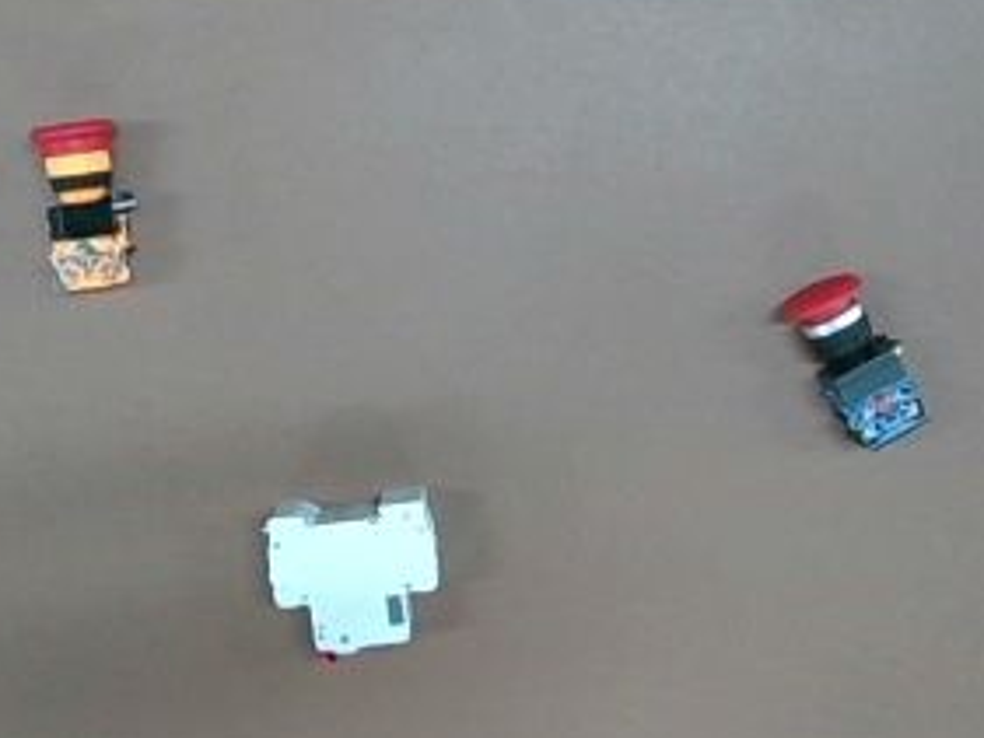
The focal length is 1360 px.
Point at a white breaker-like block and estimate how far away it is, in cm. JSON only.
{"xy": [351, 564], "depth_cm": 63.0}
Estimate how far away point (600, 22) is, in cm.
63.7
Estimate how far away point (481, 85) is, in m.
0.641
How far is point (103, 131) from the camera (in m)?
0.618
